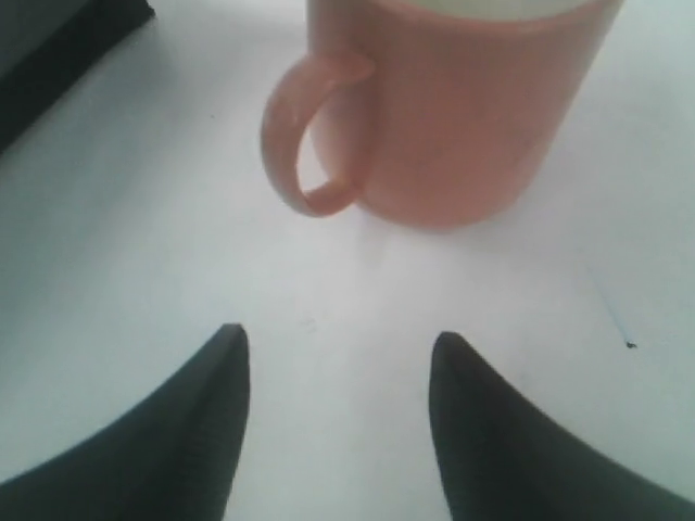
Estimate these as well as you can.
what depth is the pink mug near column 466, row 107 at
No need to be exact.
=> The pink mug near column 466, row 107 has a depth from the camera of 0.14 m.
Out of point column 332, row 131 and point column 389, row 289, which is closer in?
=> Between point column 332, row 131 and point column 389, row 289, the one that comes first in depth is point column 332, row 131.
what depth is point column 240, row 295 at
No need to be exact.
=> Relative to the camera, point column 240, row 295 sits at a depth of 0.20 m.
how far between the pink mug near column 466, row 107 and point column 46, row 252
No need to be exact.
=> The actual distance between the pink mug near column 466, row 107 and point column 46, row 252 is close to 0.16 m.
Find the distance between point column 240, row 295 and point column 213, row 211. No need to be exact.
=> The segment joining point column 240, row 295 and point column 213, row 211 has a length of 0.04 m.
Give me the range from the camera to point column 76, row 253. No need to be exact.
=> Point column 76, row 253 appears at a camera distance of 0.20 m.
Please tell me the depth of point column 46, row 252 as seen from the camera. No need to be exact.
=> Point column 46, row 252 lies at roughly 0.21 m from the camera.
